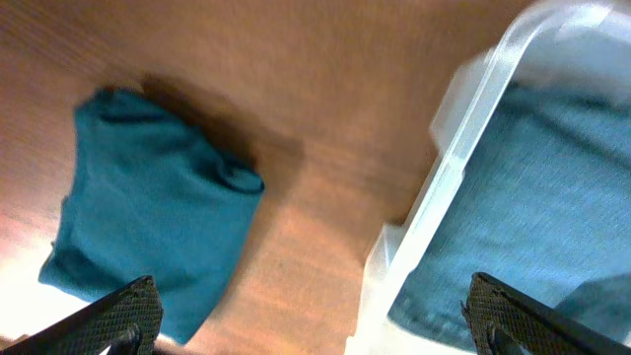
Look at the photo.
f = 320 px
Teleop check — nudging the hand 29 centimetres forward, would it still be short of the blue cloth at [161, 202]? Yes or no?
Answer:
no
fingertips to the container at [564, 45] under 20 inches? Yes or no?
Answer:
yes
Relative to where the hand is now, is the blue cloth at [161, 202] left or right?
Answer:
left
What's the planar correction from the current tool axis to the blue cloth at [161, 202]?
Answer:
14.2 centimetres to the left, 7.6 centimetres down
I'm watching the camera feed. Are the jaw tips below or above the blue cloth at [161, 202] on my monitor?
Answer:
below
